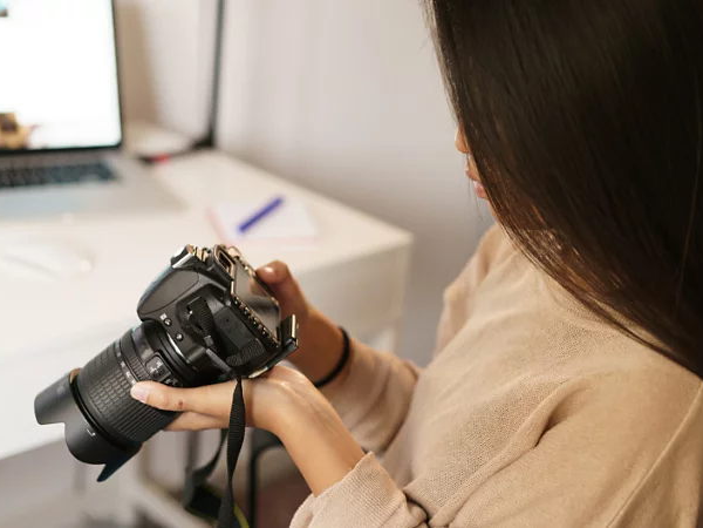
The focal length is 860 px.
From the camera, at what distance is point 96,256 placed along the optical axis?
3.26 ft

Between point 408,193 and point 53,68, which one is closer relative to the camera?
point 53,68

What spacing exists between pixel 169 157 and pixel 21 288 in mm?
481

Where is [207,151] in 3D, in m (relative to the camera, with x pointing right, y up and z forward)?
(-0.24, 0.19, 1.42)

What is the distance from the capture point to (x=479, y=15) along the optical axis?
1.91 feet

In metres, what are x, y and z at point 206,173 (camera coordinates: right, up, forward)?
(-0.22, 0.14, 1.31)

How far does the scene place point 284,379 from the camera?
2.38ft

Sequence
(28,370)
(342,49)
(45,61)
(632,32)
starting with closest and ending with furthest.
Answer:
(632,32) < (28,370) < (45,61) < (342,49)

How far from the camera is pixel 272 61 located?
1.44 metres

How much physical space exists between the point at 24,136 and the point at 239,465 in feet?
1.89

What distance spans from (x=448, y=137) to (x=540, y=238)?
2.12ft

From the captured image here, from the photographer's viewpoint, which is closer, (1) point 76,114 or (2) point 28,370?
(2) point 28,370

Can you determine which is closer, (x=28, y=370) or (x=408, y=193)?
(x=28, y=370)

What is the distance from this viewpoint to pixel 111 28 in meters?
1.17

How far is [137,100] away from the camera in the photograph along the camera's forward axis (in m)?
1.53

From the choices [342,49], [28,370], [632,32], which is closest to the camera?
[632,32]

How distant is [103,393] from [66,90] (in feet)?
1.96

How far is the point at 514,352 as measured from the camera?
0.74 m

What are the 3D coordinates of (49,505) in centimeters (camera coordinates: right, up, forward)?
(-53, -42, 150)

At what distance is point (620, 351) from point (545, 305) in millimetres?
113

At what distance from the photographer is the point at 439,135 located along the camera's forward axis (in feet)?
4.17

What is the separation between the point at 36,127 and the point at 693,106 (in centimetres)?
88

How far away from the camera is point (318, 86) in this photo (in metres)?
1.40
